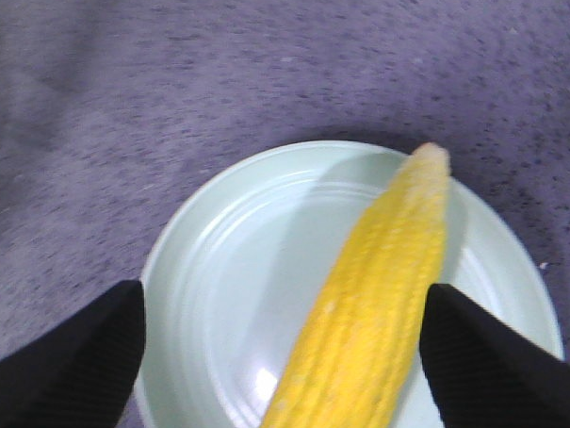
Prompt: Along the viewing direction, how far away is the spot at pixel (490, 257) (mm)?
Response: 204 mm.

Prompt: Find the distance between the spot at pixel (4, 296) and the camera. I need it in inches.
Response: 10.8 in.

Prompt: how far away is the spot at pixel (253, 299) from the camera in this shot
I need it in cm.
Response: 23.3 cm.

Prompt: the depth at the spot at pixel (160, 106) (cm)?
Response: 26.8 cm.

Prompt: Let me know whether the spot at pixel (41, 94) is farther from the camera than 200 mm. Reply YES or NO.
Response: YES.

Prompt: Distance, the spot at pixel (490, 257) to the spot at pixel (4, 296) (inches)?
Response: 10.4 in.

